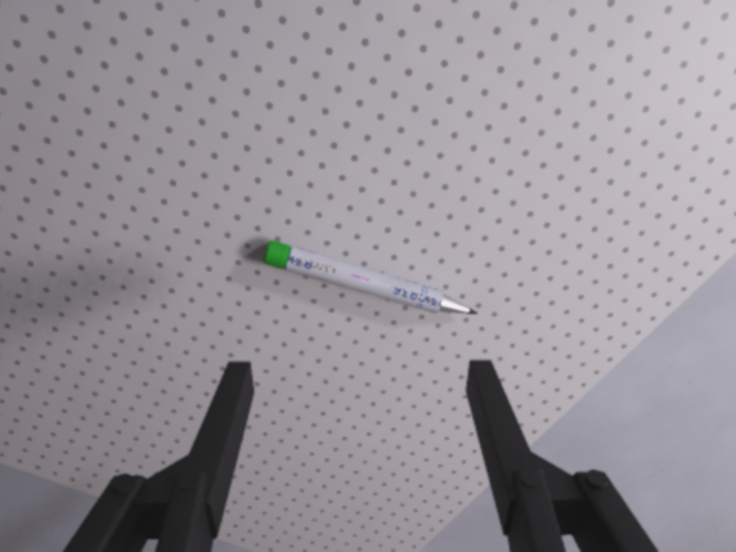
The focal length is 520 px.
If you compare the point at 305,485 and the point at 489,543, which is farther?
the point at 489,543

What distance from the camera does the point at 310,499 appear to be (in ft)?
1.134

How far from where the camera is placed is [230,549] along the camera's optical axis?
1.212 feet

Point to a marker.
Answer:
(361, 279)

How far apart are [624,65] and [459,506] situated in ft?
0.931

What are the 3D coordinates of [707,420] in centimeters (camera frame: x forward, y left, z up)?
(32.3, -21.0, -9.0)

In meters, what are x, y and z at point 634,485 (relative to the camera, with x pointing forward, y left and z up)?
(0.349, -0.178, -0.140)

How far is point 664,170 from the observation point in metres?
0.244

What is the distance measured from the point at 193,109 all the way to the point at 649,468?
34.7cm

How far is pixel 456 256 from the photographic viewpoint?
263 mm

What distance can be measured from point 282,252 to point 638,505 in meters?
0.305

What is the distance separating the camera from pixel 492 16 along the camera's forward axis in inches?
8.31

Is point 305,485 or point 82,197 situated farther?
point 305,485

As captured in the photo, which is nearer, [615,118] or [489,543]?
[615,118]

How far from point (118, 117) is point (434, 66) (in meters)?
0.138

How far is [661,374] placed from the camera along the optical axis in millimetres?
304

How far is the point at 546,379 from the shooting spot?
30.2cm

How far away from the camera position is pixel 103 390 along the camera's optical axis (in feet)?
0.974
